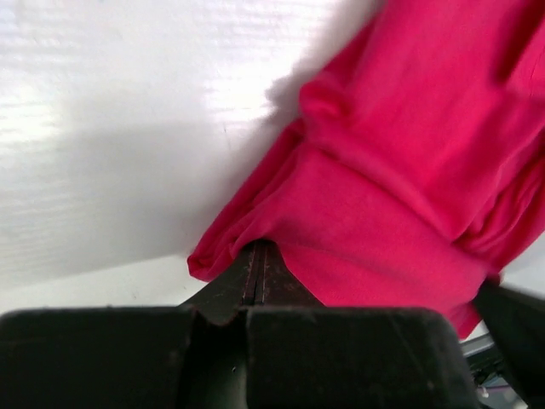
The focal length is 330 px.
farther target (the point at column 100, row 184, the point at column 23, row 25) - the point at column 100, row 184
farther target (the point at column 139, row 138, the point at column 421, row 100) - the point at column 421, row 100
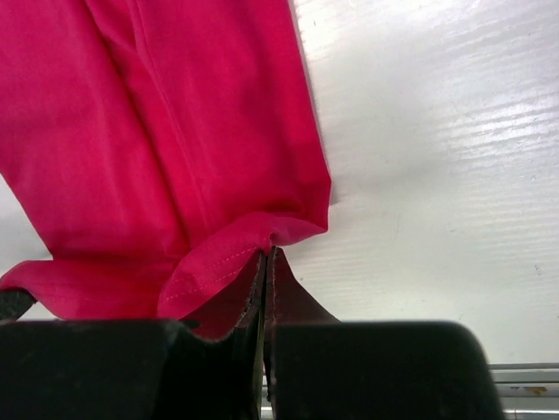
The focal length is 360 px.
farther target (the point at column 47, row 133, the point at column 260, row 89) - the point at column 47, row 133
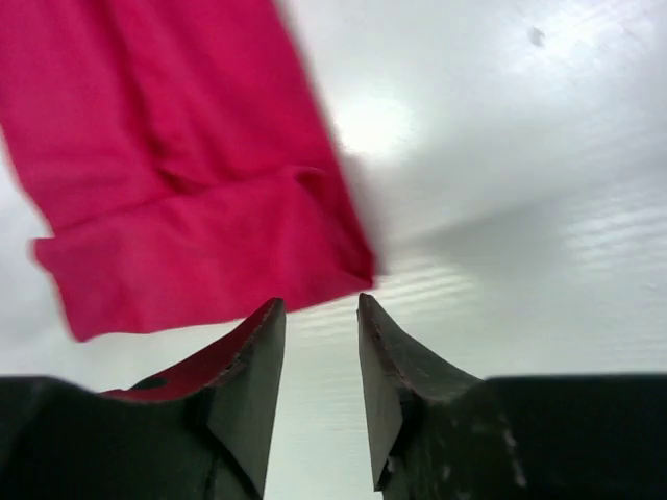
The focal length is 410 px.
farther target (the point at column 422, row 89, the point at column 77, row 294) - the point at column 77, row 294
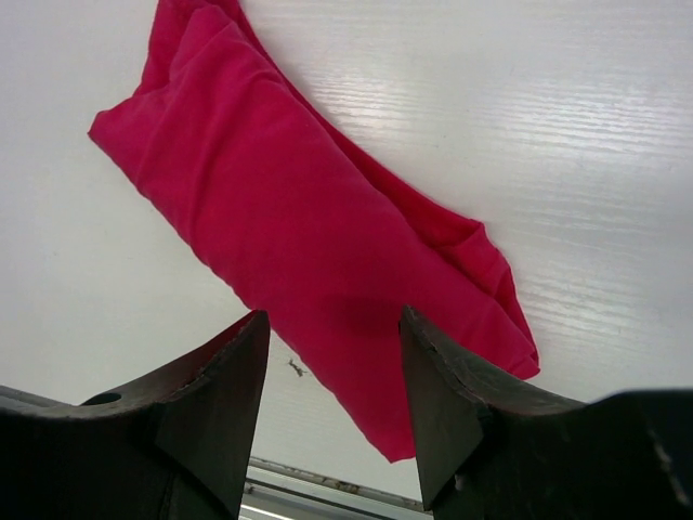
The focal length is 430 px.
farther target (the point at column 22, row 320, the point at column 630, row 172) - the point at column 22, row 320
